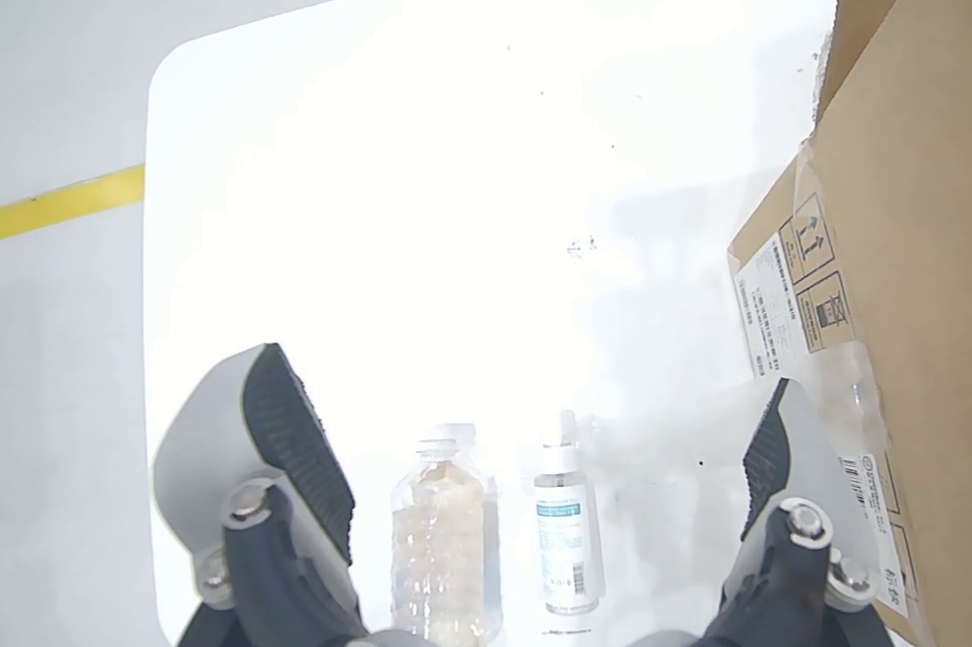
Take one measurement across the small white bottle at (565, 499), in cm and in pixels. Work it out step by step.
Actual size ≈ 13.4 cm
Edge pixels: (559, 419), (575, 614)
Size in pixels = √((575 − 559)² + (614 − 419)²) = 196 px
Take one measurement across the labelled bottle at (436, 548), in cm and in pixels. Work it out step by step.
Actual size ≈ 6.9 cm
Edge pixels: (393, 548), (483, 548)
Size in pixels = 483 − 393 = 90 px
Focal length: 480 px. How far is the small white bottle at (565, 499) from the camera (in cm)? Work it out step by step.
Depth = focal length × actual size ÷ size in pixels = 480 × 13.4 ÷ 196 = 32.8 cm
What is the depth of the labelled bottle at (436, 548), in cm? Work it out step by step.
Depth = focal length × actual size ÷ size in pixels = 480 × 6.9 ÷ 90 = 36.8 cm
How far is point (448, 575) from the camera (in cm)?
36.5
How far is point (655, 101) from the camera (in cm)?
38.3
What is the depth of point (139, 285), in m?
1.130
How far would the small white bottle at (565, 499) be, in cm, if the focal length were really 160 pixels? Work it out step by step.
Depth = focal length × actual size ÷ size in pixels = 160 × 13.4 ÷ 196 = 10.9 cm
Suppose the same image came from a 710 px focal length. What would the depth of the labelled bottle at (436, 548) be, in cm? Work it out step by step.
Depth = focal length × actual size ÷ size in pixels = 710 × 6.9 ÷ 90 = 54.4 cm
